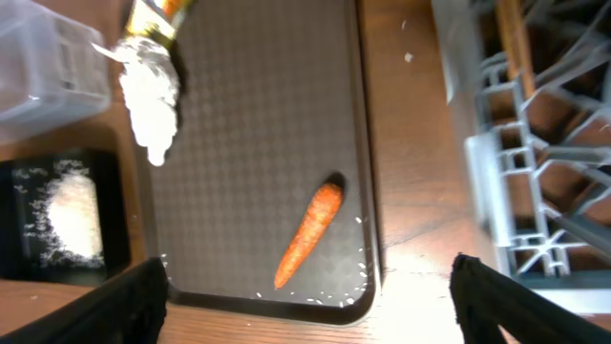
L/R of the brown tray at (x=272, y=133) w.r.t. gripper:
Left.
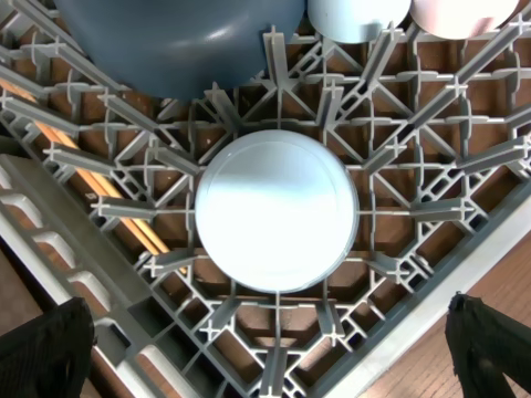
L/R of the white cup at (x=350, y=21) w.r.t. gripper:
Right.
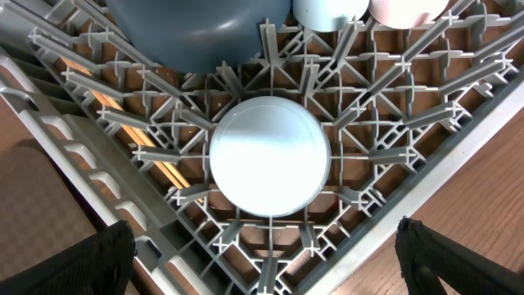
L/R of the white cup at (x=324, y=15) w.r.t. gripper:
Right.
